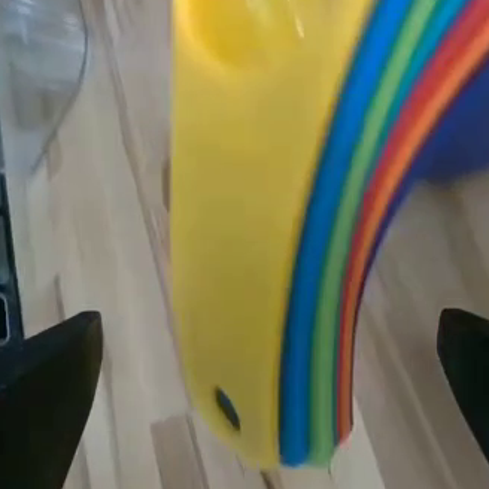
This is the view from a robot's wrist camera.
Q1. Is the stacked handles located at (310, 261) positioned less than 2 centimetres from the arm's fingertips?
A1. No.

